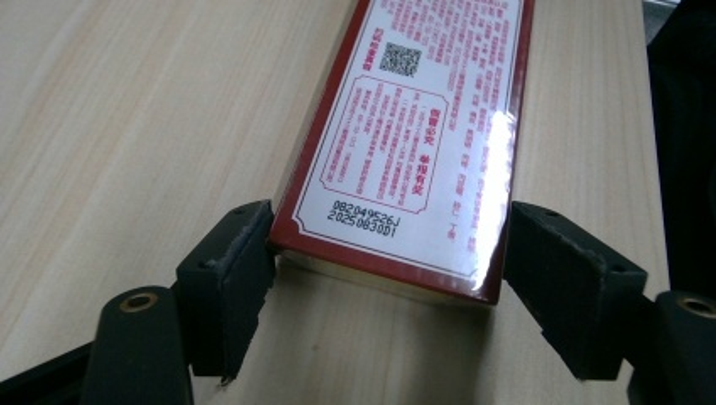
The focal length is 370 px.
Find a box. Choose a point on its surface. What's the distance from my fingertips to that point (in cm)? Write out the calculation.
Where the fingertips would meet: at (389, 226), depth ≈ 11.4 cm
Box: at (390, 215), depth ≈ 9.4 cm
Forward = object depth - fingertip depth = 9.4 - 11.4 = -2.0 cm
Right of the fingertips ≈ -0.1 cm
Down from the fingertips ≈ -0.4 cm
Distance = √(forward² + right² + down²) = √((-2.0)² + (-0.1)² + (-0.4)²) = 2.0 cm
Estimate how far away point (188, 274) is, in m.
0.063
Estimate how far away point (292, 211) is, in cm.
8.7
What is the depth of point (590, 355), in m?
0.067
